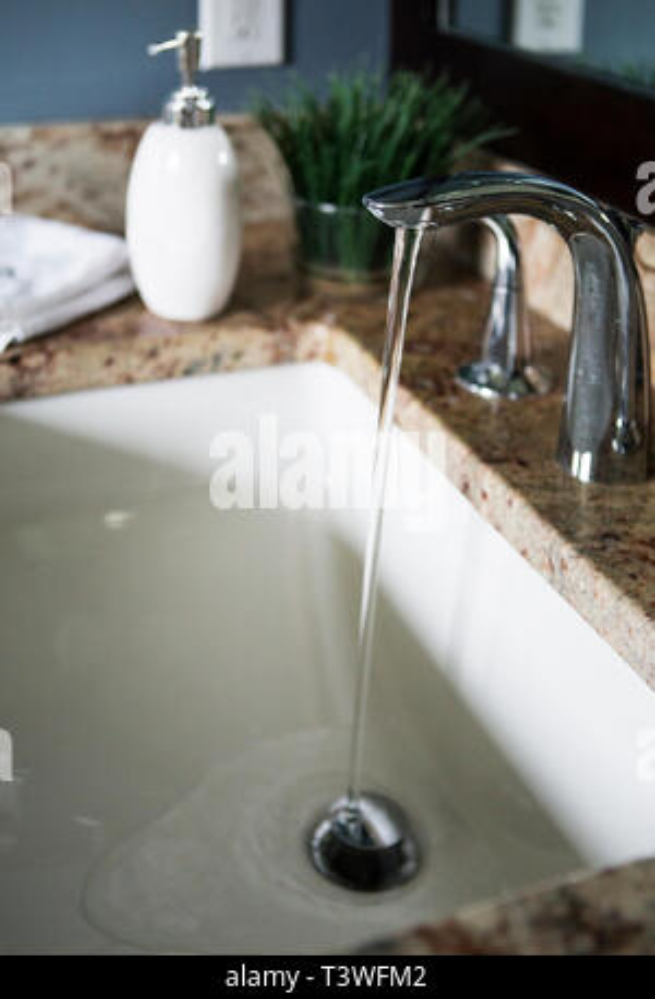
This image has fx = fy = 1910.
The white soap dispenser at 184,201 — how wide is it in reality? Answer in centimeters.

About 6.7 centimeters

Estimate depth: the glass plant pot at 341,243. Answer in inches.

About 47.9 inches

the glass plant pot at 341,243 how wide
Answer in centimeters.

About 6.8 centimeters

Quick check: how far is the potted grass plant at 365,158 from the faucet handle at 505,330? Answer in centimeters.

About 16.3 centimeters

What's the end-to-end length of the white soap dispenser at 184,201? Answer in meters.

About 0.174 meters

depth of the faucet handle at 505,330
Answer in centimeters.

About 110.9 centimeters

